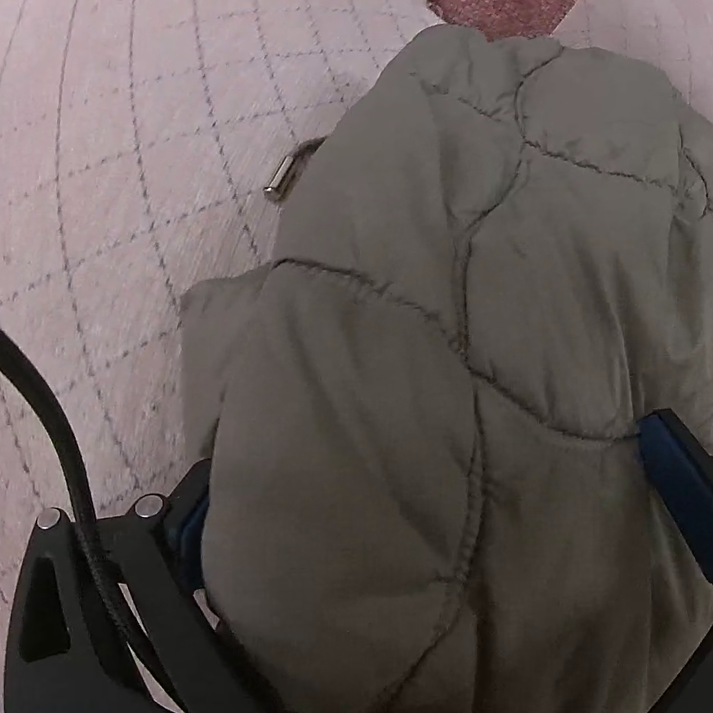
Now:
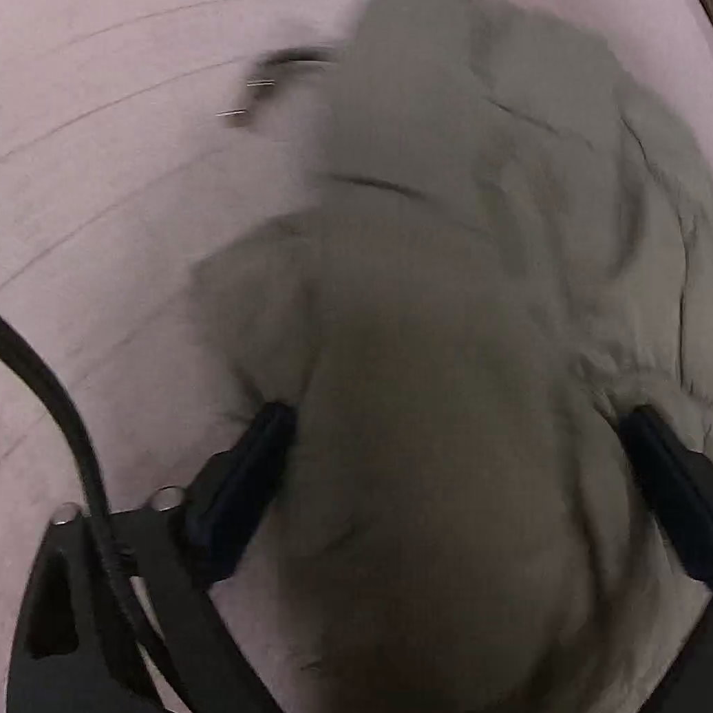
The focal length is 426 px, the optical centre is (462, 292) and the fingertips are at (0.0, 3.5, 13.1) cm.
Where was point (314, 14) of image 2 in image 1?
[359, 72]
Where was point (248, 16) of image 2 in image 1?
[294, 76]
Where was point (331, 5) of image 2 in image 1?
[378, 62]
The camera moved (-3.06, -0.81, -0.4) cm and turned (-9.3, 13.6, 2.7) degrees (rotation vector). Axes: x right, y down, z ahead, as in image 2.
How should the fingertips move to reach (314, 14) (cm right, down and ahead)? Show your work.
Match in image 1: (359, 72)
Lens distortion: too large to triangulate
Estimated depth ≈ 15.4 cm
Right of the camera ≈ -6.7 cm
Down from the camera ≈ -12.5 cm
From the fingertips = (right, down, depth) - fingertips = (-6.7, -12.5, 15.4) - (0.0, 3.5, 13.1) = (-6.7, -16.0, 2.3) cm
Would the fingertips close on that exact spot? no
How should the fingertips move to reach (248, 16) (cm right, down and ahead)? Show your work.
Match in image 1: (294, 76)
Lens distortion: too large to triangulate
Estimated depth ≈ 12.6 cm
Right of the camera ≈ -8.4 cm
Down from the camera ≈ -10.8 cm
From the fingertips = (right, down, depth) - fingertips = (-8.4, -10.8, 12.6) - (0.0, 3.5, 13.1) = (-8.4, -14.3, -0.5) cm
Would the fingertips close on that exact spot? no
